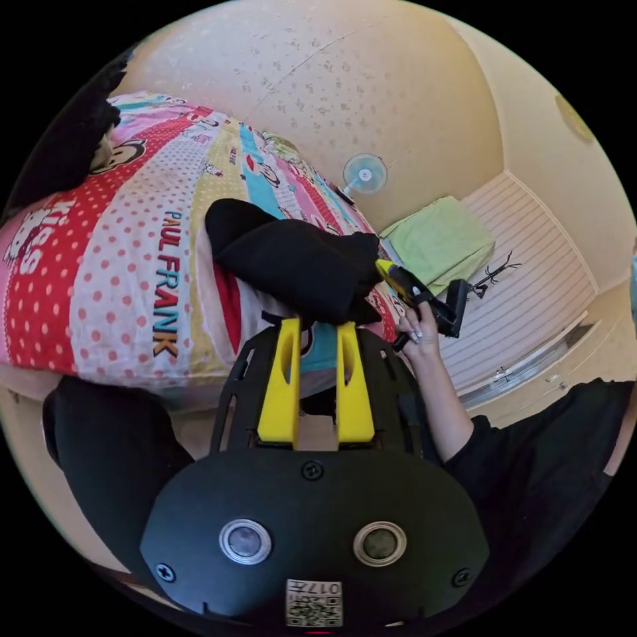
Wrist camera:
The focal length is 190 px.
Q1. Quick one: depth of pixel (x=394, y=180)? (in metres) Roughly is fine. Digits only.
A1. 1.6

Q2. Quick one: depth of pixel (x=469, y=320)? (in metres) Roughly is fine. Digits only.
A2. 2.0

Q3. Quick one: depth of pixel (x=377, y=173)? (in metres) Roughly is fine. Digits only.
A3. 1.3

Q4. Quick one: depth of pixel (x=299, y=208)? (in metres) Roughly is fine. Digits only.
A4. 0.6

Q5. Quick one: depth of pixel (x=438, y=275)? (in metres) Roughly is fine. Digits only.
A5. 2.0

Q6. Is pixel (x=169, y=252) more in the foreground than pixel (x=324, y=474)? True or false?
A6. False.

